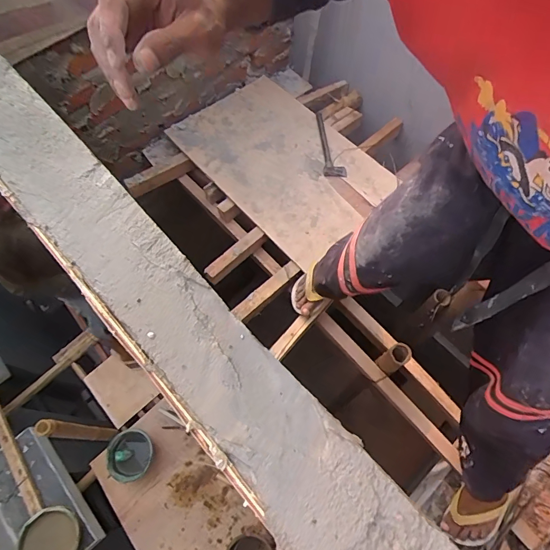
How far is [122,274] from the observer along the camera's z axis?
406 mm

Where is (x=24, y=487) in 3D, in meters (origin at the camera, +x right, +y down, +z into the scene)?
(-1.251, 1.063, 1.901)

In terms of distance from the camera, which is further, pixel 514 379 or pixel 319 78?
pixel 319 78

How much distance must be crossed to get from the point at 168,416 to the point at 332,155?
1977 mm

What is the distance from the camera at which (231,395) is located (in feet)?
1.16

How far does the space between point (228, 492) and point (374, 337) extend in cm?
176.3

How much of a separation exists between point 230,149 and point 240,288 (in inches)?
19.87

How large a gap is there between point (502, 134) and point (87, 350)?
2.79 meters

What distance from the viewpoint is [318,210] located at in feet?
3.99

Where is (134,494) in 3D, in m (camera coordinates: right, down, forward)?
(-0.856, 1.337, 2.322)

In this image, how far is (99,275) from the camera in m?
0.41

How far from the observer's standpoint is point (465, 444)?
36.02 inches

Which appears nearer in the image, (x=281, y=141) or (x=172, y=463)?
(x=281, y=141)

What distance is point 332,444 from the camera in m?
0.34

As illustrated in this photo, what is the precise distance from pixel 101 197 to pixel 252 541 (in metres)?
2.30

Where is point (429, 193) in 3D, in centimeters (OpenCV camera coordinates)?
(21.2, -11.1, 52.8)

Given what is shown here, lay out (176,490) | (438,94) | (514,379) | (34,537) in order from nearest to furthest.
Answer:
(514,379), (438,94), (34,537), (176,490)

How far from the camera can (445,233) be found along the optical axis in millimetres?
555

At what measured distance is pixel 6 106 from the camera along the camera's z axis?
51.2 centimetres

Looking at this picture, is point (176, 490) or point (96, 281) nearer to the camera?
point (96, 281)

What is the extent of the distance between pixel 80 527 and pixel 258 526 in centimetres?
96.8

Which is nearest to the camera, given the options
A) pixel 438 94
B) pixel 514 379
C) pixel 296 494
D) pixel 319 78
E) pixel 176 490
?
pixel 296 494

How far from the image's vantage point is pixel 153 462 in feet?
7.79
